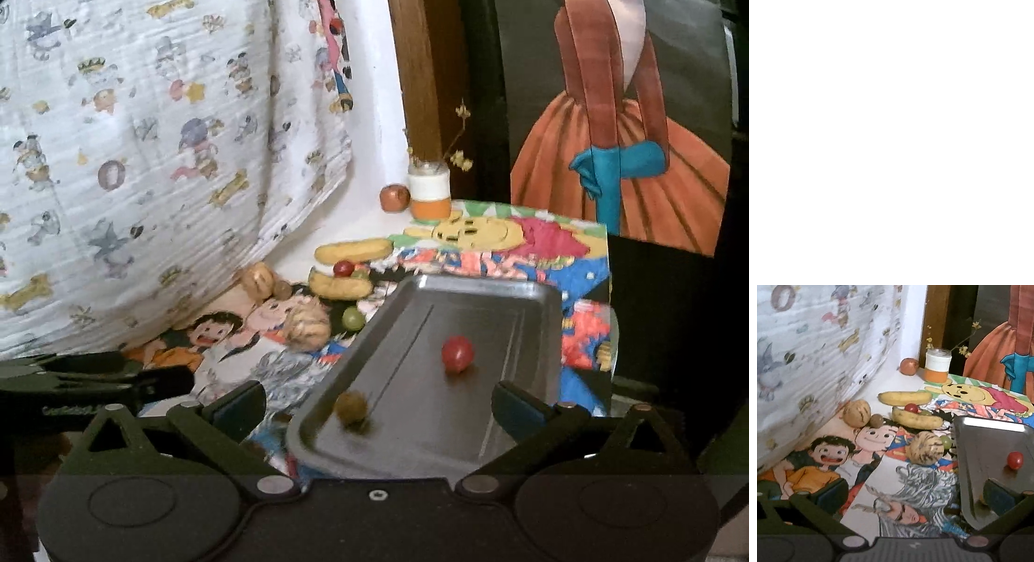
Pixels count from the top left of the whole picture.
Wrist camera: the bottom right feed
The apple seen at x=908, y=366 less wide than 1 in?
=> no
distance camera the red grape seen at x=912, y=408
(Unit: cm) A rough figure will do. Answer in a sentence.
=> The red grape seen at x=912, y=408 lies at roughly 46 cm from the camera.
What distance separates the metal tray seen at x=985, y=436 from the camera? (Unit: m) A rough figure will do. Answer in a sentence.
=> The metal tray seen at x=985, y=436 is at a depth of 0.43 m.
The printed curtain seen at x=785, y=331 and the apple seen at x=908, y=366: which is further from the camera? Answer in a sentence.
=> Between the printed curtain seen at x=785, y=331 and the apple seen at x=908, y=366, the object deeper in the scene is the apple.
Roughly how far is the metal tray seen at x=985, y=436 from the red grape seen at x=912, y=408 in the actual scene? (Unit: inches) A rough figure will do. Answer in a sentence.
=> The segment joining the metal tray seen at x=985, y=436 and the red grape seen at x=912, y=408 has a length of 7 in.
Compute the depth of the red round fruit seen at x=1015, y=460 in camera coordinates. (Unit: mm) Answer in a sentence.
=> The red round fruit seen at x=1015, y=460 appears at a camera distance of 336 mm.
